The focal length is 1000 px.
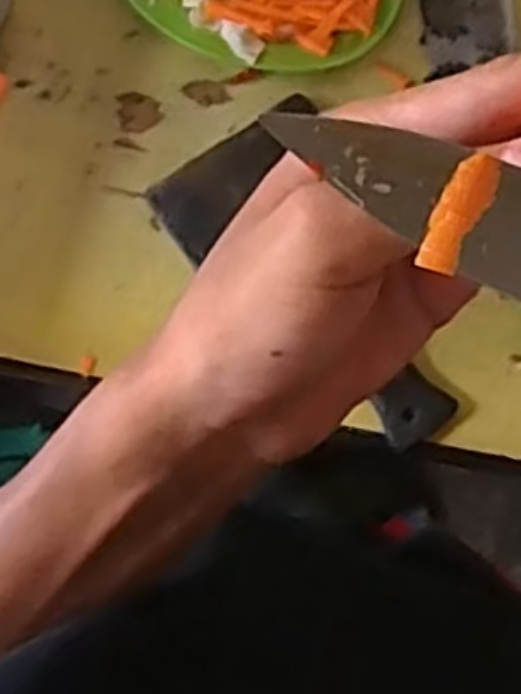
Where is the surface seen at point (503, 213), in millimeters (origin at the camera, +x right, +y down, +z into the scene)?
(52, -29, 209)

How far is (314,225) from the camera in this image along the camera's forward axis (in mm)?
224

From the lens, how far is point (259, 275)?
0.771 ft

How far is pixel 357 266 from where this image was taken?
0.746 ft

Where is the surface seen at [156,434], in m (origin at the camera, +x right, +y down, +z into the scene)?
(-0.025, 0.021, 0.262)

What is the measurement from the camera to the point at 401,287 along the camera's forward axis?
265 mm

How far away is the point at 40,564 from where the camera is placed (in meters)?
0.292

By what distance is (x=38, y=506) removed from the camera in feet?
0.929

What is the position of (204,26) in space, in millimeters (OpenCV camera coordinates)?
(-44, -254, 774)

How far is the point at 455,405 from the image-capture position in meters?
0.715

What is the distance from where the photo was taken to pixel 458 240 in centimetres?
20.5

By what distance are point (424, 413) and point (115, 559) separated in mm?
450

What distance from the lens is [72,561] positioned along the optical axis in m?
0.289
